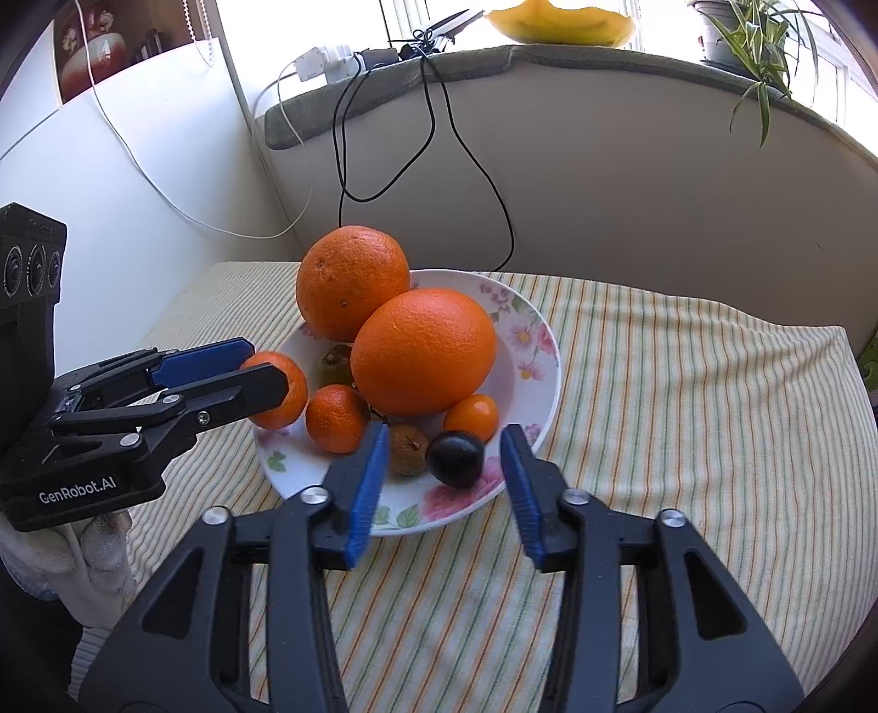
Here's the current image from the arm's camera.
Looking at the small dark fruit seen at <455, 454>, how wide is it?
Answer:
0.023 m.
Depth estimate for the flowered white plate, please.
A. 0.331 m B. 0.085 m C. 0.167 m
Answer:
C
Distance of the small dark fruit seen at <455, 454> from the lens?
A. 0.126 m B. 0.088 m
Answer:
A
